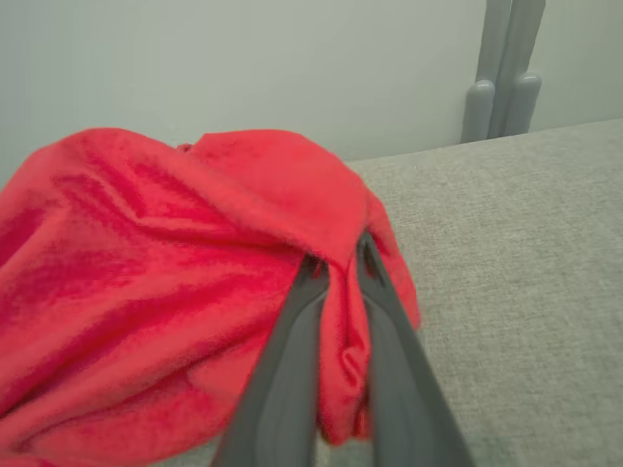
Quick one: depth of the garment @ <131, 286> (centimetres)? No need to be exact. Tell me briefly. Answer: Estimated at 14 cm.
Looking at this photo, is point <122, 370> or point <351, 155> farther from where the picture was taken? Tell me briefly. Answer: Point <351, 155>, by depth.
depth check: point <70, 390> beyond point <81, 170>? Reply YES or NO. Answer: NO.
From this vantage point, how far off is point <196, 305> (centimetres)? No need to be exact. Tell me briefly. Answer: Looks like 14 cm.
In terms of depth, which comes first from the camera: point <384, 76> or point <209, 320>? Tell me briefly. Answer: Point <209, 320>, it seems.
